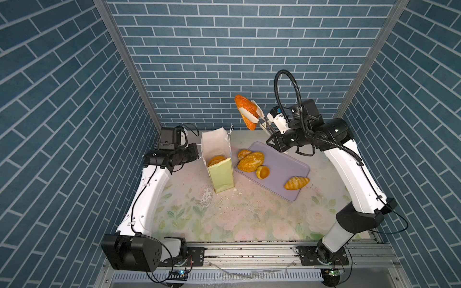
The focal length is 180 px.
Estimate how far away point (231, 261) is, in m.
0.741
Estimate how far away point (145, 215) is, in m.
0.420
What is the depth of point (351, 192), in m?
0.451
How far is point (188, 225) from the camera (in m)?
0.842
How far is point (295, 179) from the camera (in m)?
0.944
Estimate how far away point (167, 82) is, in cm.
100.8
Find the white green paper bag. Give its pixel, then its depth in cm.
(216, 142), 93.2 cm
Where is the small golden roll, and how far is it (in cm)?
(242, 154), 104.3 cm
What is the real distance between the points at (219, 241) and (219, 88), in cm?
81.0
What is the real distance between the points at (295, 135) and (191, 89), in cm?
73.4
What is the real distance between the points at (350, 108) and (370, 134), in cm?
25.2
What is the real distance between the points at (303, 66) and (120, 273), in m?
1.263
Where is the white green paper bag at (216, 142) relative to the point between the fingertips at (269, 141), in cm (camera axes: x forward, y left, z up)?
24.7, 23.9, 0.0
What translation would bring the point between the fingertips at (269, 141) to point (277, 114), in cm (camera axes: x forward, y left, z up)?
-10.3, -1.0, 8.6
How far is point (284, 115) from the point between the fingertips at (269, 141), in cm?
14.0
